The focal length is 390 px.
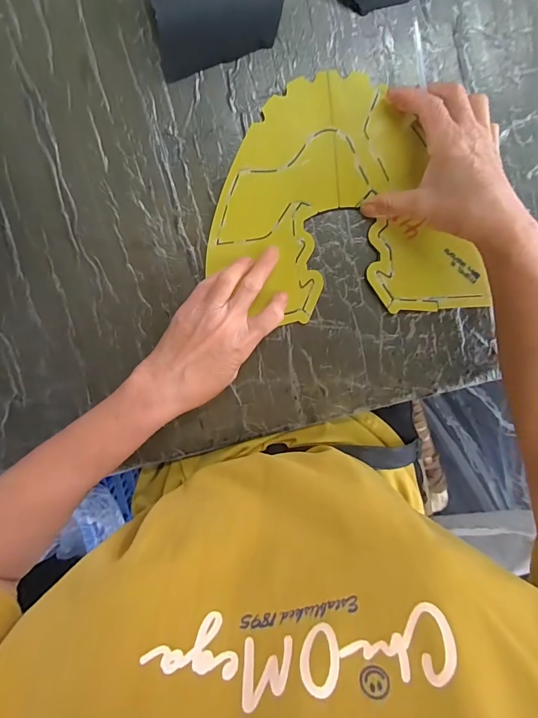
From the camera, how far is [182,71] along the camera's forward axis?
316mm

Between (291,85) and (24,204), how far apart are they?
10.69 inches

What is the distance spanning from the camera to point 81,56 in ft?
1.022

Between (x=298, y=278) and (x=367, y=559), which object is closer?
(x=367, y=559)

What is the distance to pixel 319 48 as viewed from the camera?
316 mm

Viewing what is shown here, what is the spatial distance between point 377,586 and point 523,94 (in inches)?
16.04

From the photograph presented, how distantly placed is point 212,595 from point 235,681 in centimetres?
4.1

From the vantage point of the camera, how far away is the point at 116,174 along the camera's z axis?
1.112ft

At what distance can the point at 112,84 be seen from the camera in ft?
1.045

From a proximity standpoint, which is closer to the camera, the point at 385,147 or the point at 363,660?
the point at 363,660

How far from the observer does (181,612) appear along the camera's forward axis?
8.25 inches

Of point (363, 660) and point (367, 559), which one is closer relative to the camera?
point (363, 660)

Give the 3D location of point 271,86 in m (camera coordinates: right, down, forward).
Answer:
(0.002, -0.248, 0.323)

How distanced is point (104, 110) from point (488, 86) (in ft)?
1.139

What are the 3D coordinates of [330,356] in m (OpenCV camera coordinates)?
(0.060, -0.005, 0.383)

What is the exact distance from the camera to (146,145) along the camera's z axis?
0.334 metres

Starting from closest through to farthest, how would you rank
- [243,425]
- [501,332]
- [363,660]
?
[363,660] → [501,332] → [243,425]

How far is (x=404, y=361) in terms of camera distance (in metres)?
0.383

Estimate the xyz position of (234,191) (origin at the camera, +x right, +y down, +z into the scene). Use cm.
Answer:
(-3.2, -15.7, 34.1)

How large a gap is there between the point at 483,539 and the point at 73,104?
29.06 inches

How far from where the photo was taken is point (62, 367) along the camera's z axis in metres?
0.380

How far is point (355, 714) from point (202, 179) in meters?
0.366

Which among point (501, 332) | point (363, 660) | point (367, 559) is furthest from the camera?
point (501, 332)
